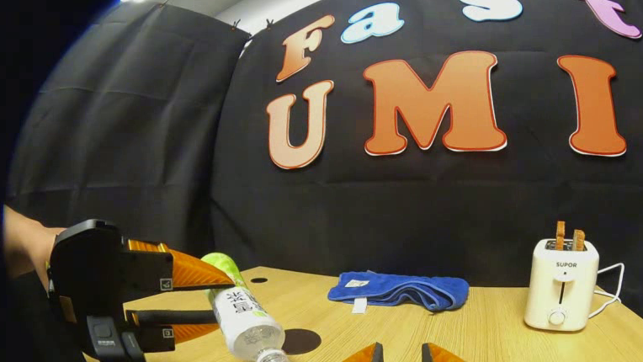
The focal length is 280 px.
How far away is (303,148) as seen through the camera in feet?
2.57

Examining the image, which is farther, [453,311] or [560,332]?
[453,311]

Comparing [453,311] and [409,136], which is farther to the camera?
[409,136]

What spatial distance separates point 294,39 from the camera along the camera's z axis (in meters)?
0.90

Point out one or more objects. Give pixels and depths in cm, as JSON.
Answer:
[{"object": "cream toaster", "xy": [562, 284], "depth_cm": 22.0}, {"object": "folded blue towel", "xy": [401, 290], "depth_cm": 48.0}, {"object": "black cloth backdrop", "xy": [446, 195], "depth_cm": 52.6}]

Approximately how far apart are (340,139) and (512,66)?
47.5 centimetres

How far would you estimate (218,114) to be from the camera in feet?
3.73

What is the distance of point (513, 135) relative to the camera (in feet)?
1.40

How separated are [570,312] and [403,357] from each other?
0.26 m

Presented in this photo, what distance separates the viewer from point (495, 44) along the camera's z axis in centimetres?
44.9

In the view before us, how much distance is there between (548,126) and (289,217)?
73.5 centimetres

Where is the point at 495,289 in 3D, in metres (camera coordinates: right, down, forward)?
(0.374, 0.265, 0.449)

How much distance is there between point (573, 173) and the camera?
33.8 cm

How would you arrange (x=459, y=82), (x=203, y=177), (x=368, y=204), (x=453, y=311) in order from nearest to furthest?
(x=453, y=311) → (x=459, y=82) → (x=368, y=204) → (x=203, y=177)

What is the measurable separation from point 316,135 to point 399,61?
1.056ft

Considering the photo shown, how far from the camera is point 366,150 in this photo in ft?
2.16

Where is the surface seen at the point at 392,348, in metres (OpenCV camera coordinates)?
(0.088, 0.272, 0.303)

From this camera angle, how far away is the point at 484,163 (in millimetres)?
471
